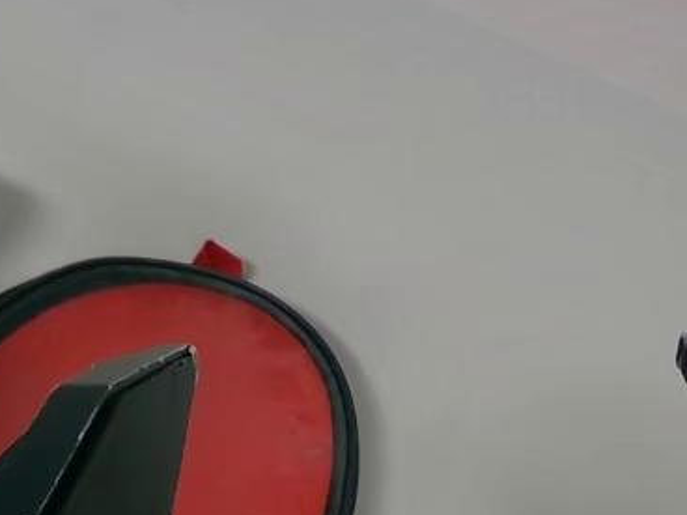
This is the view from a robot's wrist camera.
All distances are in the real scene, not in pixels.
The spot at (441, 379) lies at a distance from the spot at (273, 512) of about 89 mm.
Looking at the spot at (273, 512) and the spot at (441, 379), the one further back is the spot at (441, 379).
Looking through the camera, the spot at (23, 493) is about 64 mm away.
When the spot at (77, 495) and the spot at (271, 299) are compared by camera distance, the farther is the spot at (271, 299).
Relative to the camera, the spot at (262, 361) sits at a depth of 301 mm.
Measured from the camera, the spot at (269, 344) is 306 mm away.
